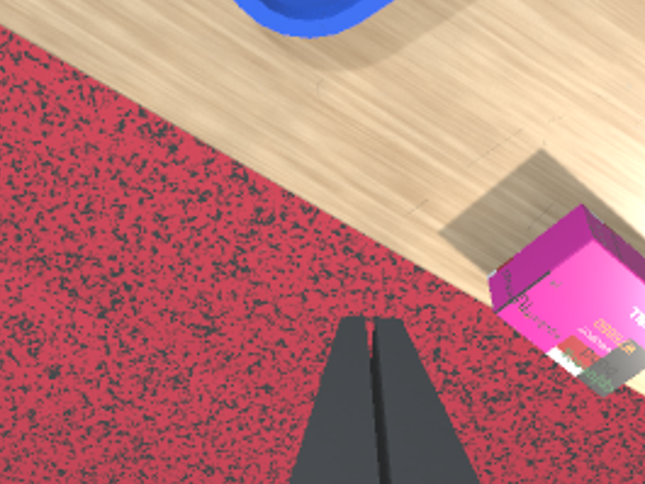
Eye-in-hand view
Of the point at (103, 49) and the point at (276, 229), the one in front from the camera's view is the point at (103, 49).
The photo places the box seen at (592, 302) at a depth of 19.8 inches.
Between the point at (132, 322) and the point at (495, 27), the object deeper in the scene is the point at (132, 322).
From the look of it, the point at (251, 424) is 67.4 inches from the camera.
